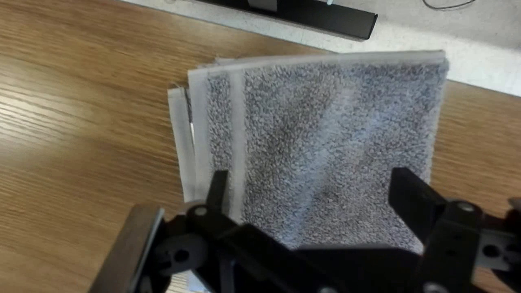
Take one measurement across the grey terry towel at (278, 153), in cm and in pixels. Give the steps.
Real span: about 17.3 cm
Edge pixels: (194, 156), (432, 150)
Span in pixels = sqrt((432 - 194)^2 + (156 - 150)^2) = 238 px
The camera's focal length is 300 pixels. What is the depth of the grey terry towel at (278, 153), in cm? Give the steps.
Depth = focal length * real span / span in pixels = 300 * 17.3 / 238 = 21.8 cm
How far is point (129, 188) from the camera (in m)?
0.24
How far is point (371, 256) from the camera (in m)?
0.09
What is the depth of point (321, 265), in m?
0.09
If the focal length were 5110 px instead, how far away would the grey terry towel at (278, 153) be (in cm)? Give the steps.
Depth = focal length * real span / span in pixels = 5110 * 17.3 / 238 = 371.4 cm
